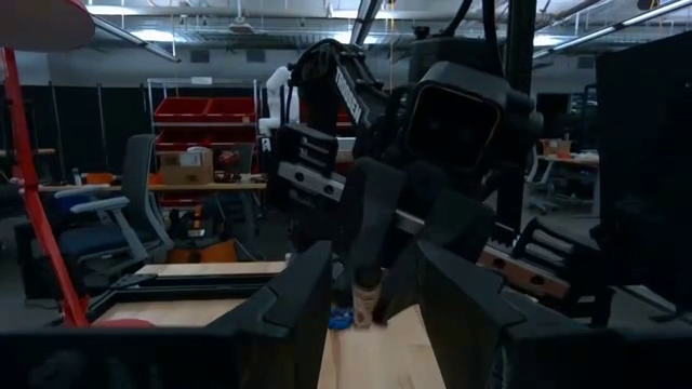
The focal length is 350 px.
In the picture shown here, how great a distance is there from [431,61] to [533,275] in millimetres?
151

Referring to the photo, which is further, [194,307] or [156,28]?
[156,28]

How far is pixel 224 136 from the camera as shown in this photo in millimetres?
3565

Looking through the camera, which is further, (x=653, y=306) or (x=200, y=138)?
(x=200, y=138)

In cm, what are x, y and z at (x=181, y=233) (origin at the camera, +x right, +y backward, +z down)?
(-112.2, -234.4, 24.4)

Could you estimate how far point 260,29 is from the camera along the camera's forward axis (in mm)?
4348

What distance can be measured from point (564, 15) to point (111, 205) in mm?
5484

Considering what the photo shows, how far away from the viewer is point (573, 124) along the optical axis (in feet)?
16.33

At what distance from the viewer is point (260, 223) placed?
314.9 cm

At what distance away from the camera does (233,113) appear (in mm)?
3554

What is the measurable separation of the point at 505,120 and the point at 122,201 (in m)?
2.15

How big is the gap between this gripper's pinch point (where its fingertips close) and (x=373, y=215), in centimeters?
6.2

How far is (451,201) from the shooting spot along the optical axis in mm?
175

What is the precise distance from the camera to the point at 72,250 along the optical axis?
1.86 metres

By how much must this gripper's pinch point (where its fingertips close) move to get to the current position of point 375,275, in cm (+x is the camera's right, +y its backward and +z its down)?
(0.1, -3.2, 1.2)

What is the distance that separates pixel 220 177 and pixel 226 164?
126 millimetres

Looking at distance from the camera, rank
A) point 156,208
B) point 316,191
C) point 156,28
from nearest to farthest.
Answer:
point 316,191, point 156,208, point 156,28

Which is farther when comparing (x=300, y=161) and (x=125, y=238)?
(x=125, y=238)

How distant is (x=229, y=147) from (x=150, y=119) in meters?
1.39

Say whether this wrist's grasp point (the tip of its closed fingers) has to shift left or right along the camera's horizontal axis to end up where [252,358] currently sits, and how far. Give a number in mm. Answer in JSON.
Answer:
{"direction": "left", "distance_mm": 20}

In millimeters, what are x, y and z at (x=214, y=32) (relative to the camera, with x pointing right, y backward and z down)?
(-1715, -4468, -2118)

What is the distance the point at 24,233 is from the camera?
237.7 cm

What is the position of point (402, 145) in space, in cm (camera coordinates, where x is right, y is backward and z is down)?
(3.2, -20.8, -3.1)

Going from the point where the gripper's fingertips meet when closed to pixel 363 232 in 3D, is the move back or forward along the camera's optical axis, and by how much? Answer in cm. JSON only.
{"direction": "forward", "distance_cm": 5.1}

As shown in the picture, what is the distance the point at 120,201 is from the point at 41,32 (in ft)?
5.57

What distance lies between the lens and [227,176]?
2.75 m

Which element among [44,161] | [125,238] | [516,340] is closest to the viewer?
[516,340]
